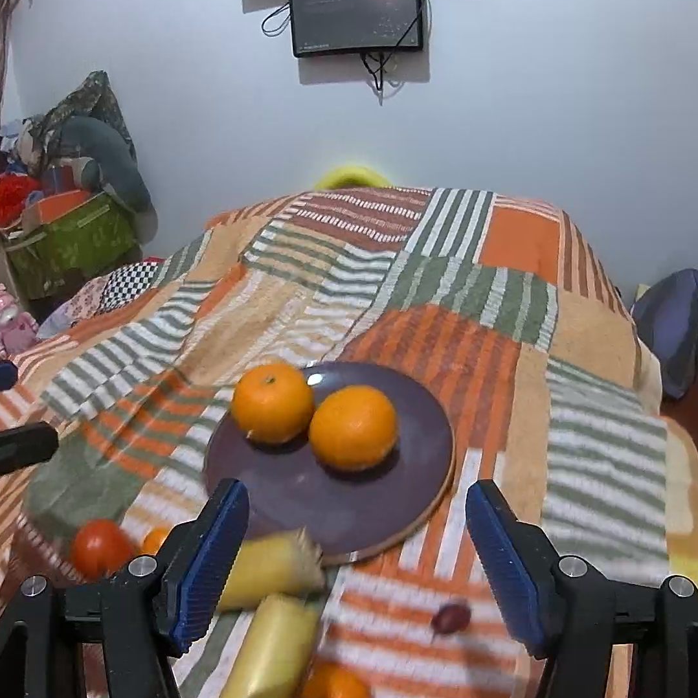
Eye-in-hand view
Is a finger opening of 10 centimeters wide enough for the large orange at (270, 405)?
Yes
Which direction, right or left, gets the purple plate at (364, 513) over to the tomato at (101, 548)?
Left
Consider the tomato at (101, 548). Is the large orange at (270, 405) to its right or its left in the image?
Right
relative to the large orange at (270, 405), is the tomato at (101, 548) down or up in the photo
Down
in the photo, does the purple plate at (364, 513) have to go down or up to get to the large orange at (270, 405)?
Up
